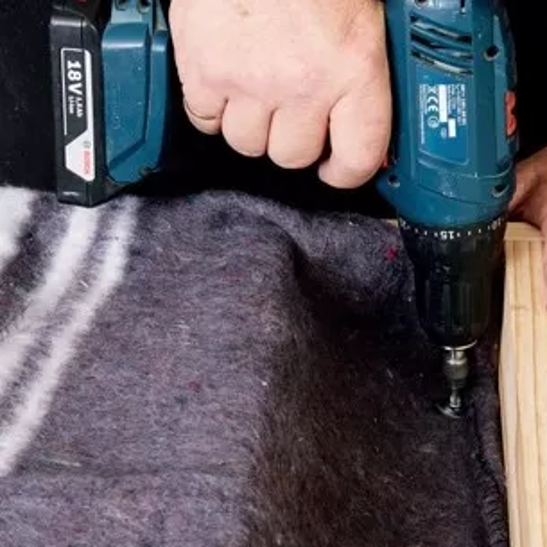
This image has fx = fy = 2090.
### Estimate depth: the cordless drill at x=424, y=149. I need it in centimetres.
88.2

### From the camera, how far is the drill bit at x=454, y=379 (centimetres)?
94.1

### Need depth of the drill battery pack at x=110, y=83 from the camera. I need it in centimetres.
91.4

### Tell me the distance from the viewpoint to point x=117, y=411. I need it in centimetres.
84.6

